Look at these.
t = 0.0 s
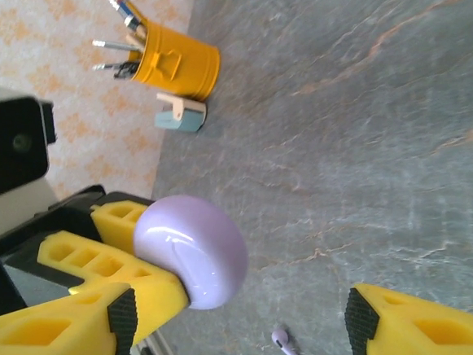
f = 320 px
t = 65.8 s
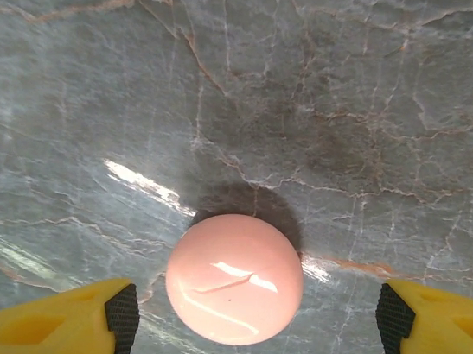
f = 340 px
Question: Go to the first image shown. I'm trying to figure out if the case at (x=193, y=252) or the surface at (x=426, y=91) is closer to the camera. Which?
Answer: Between the case at (x=193, y=252) and the surface at (x=426, y=91), the one closer to the camera is the case at (x=193, y=252).

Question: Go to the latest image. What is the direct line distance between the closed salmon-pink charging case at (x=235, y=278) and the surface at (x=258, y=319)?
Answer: Going straight from the closed salmon-pink charging case at (x=235, y=278) to the surface at (x=258, y=319) covers 1.7cm.

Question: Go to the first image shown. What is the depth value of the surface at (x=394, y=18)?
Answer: The distance from the camera to the surface at (x=394, y=18) is 25.4cm.

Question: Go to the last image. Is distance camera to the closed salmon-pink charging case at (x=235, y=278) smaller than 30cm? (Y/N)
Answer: Y.

